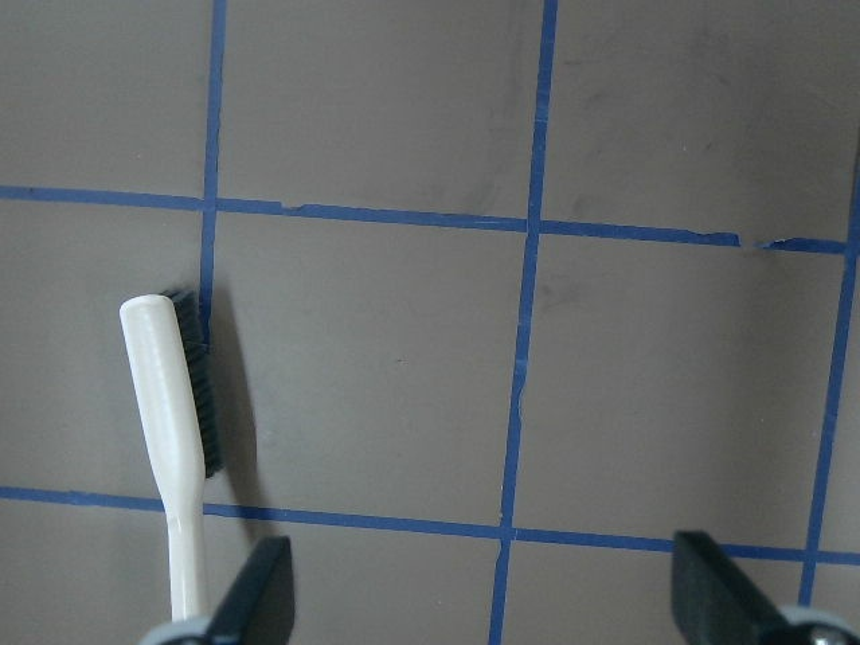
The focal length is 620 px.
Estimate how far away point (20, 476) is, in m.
0.49
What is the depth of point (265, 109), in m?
0.46
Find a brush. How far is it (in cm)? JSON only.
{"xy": [163, 335], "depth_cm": 42.5}
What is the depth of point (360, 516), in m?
0.49
